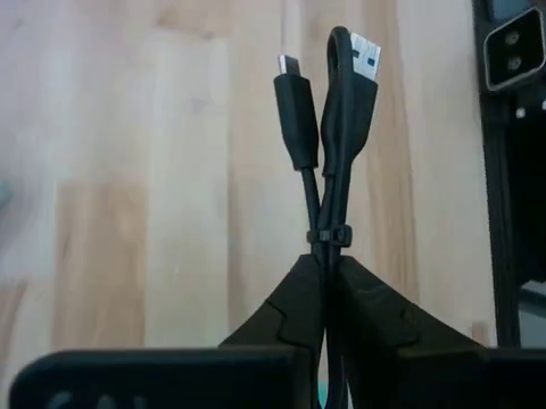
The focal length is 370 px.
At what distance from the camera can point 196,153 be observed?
25.6 centimetres

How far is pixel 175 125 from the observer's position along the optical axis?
0.255 metres

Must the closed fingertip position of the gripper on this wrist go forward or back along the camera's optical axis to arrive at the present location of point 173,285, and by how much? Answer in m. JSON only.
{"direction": "forward", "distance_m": 0.128}

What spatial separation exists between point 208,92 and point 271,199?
0.288 ft

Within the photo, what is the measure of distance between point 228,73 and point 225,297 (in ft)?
0.521

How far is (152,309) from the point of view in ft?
0.756

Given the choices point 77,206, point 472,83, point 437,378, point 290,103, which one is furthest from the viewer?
point 472,83

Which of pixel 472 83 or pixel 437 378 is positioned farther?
pixel 472 83

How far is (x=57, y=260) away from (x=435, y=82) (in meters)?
0.317

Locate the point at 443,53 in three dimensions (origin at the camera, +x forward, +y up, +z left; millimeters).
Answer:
(324, 136, -154)

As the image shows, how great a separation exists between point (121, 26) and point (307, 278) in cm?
24.4

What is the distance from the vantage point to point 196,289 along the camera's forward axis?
9.44 inches

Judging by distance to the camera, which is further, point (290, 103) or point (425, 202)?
point (425, 202)

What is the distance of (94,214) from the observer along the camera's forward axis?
0.233 metres

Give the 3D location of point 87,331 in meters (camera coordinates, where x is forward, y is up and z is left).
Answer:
(0.219, -0.074, 0.108)

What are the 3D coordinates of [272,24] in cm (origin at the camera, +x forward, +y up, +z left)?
(28.5, 13.9, 0.0)

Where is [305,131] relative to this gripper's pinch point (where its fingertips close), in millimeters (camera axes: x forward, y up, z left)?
(0, 42, 7)

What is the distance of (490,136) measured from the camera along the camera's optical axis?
305 mm

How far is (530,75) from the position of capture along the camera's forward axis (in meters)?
0.253

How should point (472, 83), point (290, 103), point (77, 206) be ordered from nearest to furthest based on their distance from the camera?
point (290, 103) < point (77, 206) < point (472, 83)

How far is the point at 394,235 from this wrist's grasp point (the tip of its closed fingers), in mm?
189

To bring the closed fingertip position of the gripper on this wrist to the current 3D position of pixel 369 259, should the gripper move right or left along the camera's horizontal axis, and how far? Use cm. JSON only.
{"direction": "right", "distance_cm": 5.6}

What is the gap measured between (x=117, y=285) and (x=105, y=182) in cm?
6.5

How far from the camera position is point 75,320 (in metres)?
0.218

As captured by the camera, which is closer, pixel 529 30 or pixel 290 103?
pixel 290 103

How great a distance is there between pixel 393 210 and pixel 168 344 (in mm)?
186

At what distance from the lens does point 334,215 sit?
9.9 centimetres
